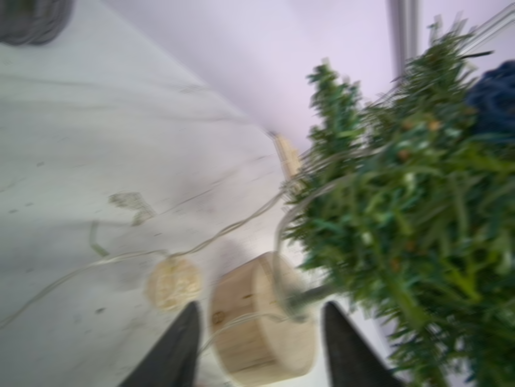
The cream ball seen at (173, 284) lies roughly 5.9 cm from the fingertips.
